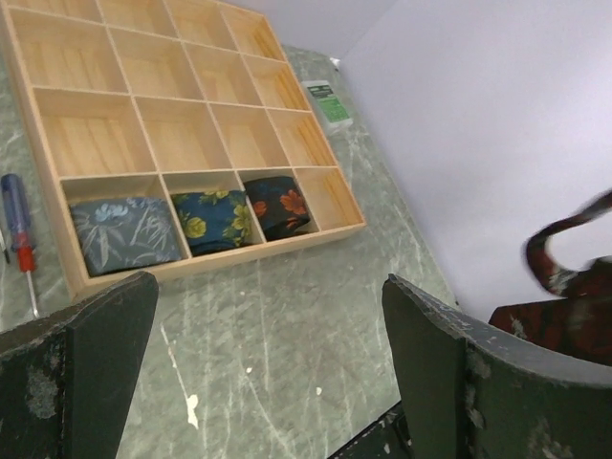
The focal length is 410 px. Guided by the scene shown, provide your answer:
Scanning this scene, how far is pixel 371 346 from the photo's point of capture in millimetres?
632

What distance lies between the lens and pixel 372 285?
27.56 inches

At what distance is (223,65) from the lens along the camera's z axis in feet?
2.183

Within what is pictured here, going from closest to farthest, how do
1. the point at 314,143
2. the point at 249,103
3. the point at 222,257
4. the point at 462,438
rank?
the point at 462,438 < the point at 222,257 < the point at 249,103 < the point at 314,143

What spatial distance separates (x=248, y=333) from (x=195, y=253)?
12.0 centimetres

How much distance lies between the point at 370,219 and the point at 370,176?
4.44 inches

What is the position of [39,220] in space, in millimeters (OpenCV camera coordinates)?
(-271, -9, 403)

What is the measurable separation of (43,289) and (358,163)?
614 millimetres

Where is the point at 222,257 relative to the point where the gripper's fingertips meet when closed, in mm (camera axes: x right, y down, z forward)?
(-83, 14, 325)

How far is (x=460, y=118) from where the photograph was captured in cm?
84.1

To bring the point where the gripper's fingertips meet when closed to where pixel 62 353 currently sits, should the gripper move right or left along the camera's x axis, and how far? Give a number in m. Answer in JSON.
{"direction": "left", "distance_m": 0.038}

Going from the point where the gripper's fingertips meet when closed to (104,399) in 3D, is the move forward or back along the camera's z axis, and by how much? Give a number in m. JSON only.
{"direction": "back", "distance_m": 0.045}

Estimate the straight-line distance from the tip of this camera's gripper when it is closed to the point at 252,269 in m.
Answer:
0.410

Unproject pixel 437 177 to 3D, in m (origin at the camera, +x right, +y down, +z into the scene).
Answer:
(0.278, -0.111, 0.891)

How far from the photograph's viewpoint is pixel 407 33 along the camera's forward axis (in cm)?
89.2

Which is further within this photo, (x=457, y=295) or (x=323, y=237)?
(x=457, y=295)

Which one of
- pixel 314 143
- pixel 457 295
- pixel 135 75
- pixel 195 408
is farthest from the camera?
pixel 457 295

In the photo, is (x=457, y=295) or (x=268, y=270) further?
(x=457, y=295)

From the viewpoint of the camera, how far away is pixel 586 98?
0.698m

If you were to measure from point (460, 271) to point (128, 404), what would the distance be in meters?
0.854

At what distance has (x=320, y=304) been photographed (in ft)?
1.984

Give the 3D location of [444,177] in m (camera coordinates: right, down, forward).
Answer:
(0.289, -0.110, 0.883)

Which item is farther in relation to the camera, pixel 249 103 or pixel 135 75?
pixel 249 103

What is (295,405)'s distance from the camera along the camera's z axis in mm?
502

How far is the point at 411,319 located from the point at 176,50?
59.2cm

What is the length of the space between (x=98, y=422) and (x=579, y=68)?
2.757 feet

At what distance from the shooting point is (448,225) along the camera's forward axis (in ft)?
2.926
